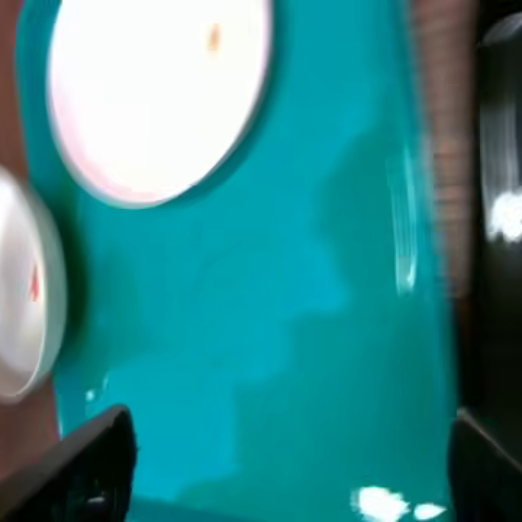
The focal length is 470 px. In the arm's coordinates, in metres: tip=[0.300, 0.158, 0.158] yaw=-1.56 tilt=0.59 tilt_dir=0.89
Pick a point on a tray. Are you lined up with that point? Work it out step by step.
Tray: at (264, 290)
Where the gripper would land: (438, 310)
Error right in the image ≈ -0.104 m
Error up in the image ≈ 0.003 m
Image right, in the arm's axes = (cos(yaw), sin(yaw)) = (cos(-1.56), sin(-1.56)) = (0.011, -1.000)
Image up, in the arm's axes = (-sin(yaw), cos(yaw)) = (1.000, 0.011)
Move = error right · image right + error up · image up = -0.104 · (0.011, -1.000) + 0.003 · (1.000, 0.011) = (0.002, 0.104) m
New position = tip + move = (0.300, 0.158) + (0.002, 0.104) = (0.302, 0.262) m
Length of the move = √(0.002² + 0.104²) = 0.104 m
Lined up (within 0.02 m)? 0.104 ≥ 0.02, so no
